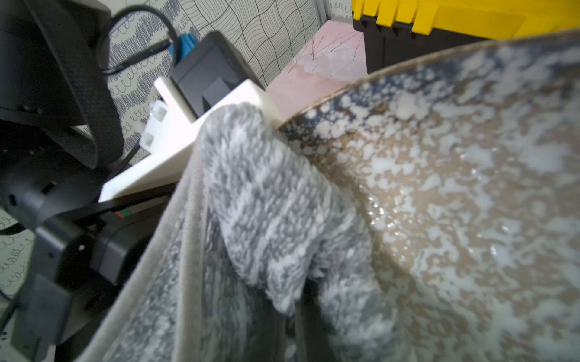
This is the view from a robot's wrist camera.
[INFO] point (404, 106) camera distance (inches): 2.5
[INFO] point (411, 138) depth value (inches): 2.7
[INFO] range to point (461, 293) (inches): 2.9
